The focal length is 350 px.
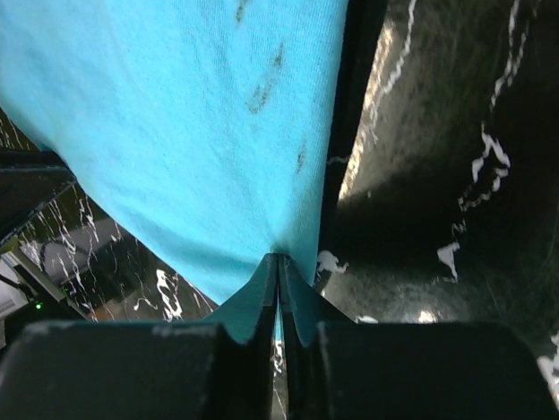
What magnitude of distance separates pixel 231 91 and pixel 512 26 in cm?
8.6

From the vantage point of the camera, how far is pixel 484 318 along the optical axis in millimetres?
109

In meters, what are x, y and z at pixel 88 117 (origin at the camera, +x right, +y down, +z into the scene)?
(-0.105, -0.051, 0.191)

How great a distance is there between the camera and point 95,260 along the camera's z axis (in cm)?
31.6

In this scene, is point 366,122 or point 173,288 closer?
point 366,122

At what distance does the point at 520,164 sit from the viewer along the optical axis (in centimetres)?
8.6

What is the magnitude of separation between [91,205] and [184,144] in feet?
0.489

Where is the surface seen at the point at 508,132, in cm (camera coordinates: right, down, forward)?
(5.6, -1.9, 8.4)

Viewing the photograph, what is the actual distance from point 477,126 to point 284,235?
78mm

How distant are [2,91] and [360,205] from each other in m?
0.247

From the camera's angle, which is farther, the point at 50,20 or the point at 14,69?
the point at 14,69

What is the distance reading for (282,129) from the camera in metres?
0.122

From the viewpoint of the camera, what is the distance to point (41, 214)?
1.175 ft

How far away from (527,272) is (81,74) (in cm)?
20.7

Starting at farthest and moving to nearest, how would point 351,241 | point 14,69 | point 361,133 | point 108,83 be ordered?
point 14,69 > point 108,83 > point 351,241 > point 361,133

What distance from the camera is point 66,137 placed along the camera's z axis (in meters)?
0.215

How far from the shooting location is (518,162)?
8.6cm

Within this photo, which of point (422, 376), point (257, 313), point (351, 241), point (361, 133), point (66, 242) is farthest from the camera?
point (66, 242)

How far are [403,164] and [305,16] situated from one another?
5.1 centimetres

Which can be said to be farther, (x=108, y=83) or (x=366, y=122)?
(x=108, y=83)

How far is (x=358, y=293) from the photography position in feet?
0.449

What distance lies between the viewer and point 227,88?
128 mm

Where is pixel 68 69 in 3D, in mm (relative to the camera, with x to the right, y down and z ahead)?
(-110, -73, 183)
